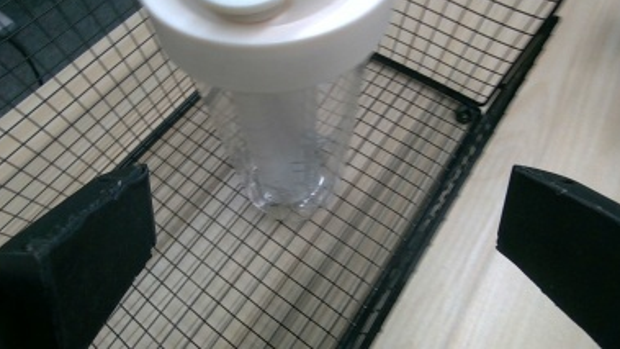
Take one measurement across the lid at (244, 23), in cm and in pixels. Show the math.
Actual size: about 6.7 cm
Edge pixels: (154, 23), (385, 23)
Size in pixels = 385 - 154 = 231 px
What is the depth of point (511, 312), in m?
0.222
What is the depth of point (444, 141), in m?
0.277
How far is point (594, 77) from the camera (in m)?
0.299
